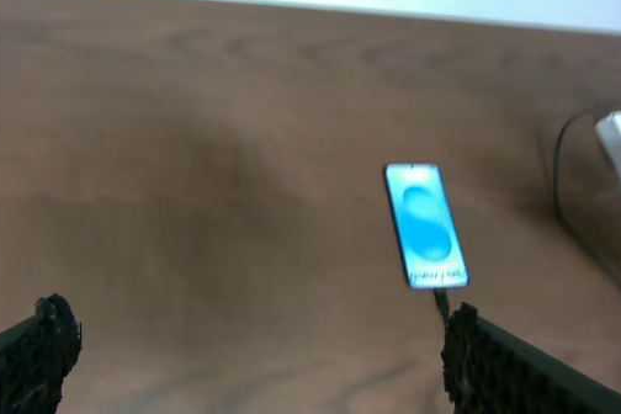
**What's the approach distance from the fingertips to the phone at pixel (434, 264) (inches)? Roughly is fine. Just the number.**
12

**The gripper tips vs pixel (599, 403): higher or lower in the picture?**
higher

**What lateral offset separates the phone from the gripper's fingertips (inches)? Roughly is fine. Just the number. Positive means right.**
8

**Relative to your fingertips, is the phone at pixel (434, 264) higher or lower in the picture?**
higher

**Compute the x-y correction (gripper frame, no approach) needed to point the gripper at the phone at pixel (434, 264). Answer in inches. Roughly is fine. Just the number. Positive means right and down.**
8, 8

